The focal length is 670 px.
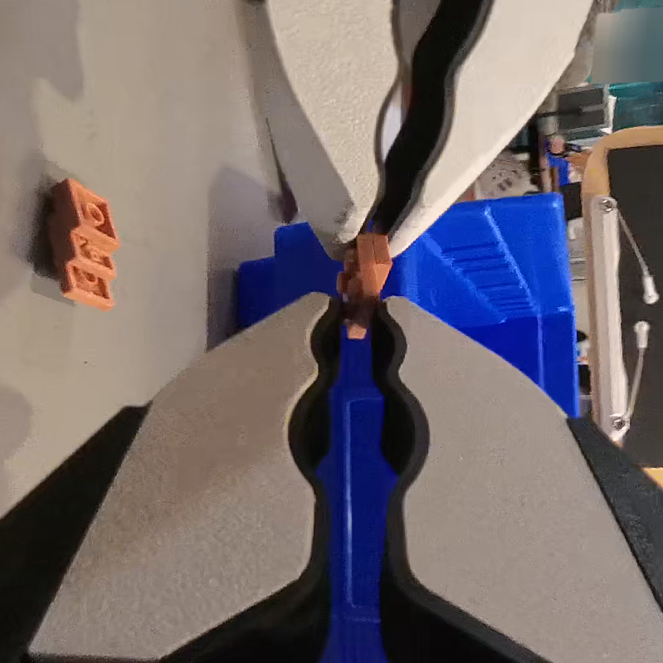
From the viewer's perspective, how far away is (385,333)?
120 millimetres

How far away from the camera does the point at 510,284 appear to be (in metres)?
0.359

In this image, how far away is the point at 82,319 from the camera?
0.637ft

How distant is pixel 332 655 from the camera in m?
0.226

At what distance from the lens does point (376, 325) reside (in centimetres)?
12.1

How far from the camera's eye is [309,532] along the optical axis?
0.251 feet
